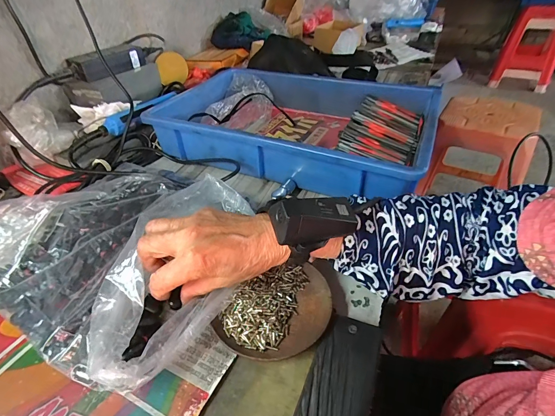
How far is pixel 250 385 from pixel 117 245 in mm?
201

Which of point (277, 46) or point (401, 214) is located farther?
point (277, 46)

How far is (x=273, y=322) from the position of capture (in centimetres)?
28.7

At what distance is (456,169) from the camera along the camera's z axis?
1430 millimetres

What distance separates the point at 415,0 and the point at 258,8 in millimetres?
830

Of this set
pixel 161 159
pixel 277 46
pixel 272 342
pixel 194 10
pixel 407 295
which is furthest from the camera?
pixel 194 10

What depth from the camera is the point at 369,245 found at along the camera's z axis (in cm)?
29.0

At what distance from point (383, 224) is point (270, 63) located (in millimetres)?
646

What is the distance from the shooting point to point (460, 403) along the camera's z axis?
1.135ft

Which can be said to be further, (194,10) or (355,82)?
(194,10)

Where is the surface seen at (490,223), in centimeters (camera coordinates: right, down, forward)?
(19.0, 1.4, 28.4)

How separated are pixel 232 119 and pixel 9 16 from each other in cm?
37.7

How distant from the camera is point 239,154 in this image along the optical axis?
47.8cm

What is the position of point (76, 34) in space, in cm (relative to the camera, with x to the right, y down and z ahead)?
(-37.3, -32.3, 57.6)

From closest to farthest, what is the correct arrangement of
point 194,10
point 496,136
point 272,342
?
point 272,342
point 194,10
point 496,136

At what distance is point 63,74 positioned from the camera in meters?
0.550

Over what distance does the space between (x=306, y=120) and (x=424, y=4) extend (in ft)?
4.287

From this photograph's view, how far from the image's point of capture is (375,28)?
3.990 ft

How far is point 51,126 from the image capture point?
0.494 meters

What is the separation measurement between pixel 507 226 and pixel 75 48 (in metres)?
0.725

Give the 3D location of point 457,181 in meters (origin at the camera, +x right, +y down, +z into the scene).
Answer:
(0.916, -0.133, 1.616)

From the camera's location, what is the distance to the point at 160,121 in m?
0.489

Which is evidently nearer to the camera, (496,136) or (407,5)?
(496,136)
